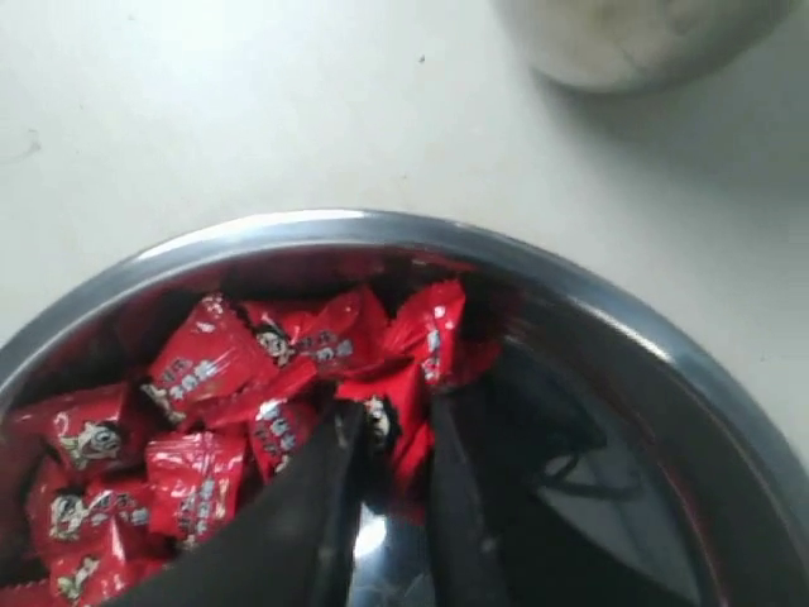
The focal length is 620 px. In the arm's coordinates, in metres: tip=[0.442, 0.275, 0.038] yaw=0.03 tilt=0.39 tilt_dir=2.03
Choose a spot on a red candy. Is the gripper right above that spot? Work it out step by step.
Red candy: at (195, 471)
Going straight down, the gripper lands at: (399, 442)
Gap right in the picture ≈ -0.059 m
Gap up in the picture ≈ -0.019 m
Picture right, in the arm's axes = (cos(yaw), sin(yaw)) = (cos(0.03), sin(0.03)) = (1.000, 0.030)
Picture up, in the arm's axes = (-sin(yaw), cos(yaw)) = (-0.030, 1.000)
Move = gap right × picture right + gap up × picture up = -0.059 × (1.000, 0.030) + (-0.019) × (-0.030, 1.000) = (-0.058, -0.021) m
New position = tip + move = (0.442, 0.275) + (-0.058, -0.021) = (0.384, 0.254) m
Distance to move = √((-0.058)² + (-0.021)²) = 0.062 m
Lined up (within 0.02 m)? 0.062 ≥ 0.02, so no
